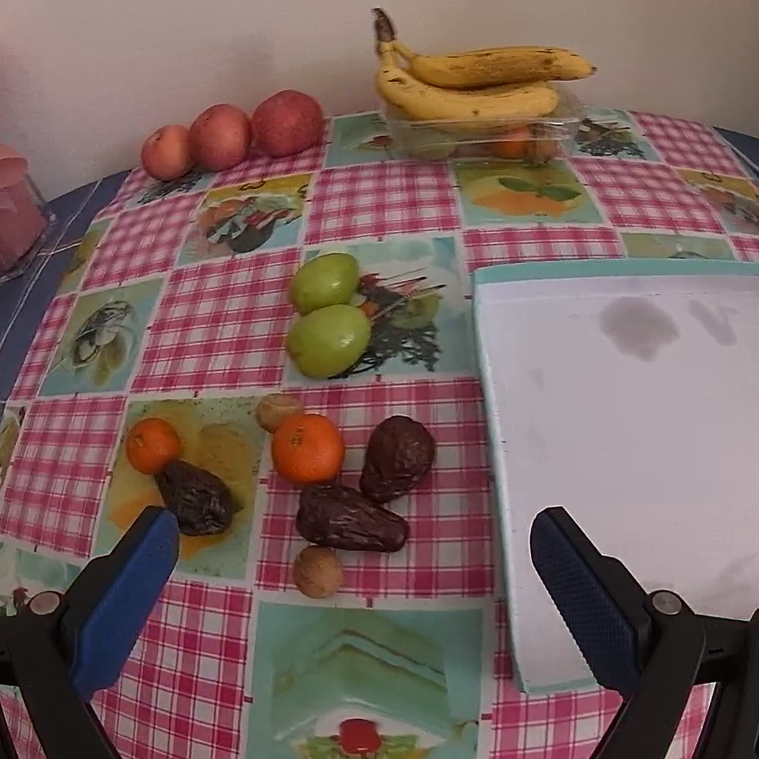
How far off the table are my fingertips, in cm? 9.3
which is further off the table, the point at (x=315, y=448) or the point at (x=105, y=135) point at (x=105, y=135)
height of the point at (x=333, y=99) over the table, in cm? 2.0
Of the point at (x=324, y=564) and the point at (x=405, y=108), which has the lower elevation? point at (x=324, y=564)
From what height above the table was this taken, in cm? 22.1
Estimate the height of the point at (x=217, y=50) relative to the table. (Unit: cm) 11.9
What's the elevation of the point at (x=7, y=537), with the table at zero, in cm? 0.0
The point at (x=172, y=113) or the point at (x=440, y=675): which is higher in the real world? point at (x=172, y=113)
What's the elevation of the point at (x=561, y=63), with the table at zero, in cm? 8.9
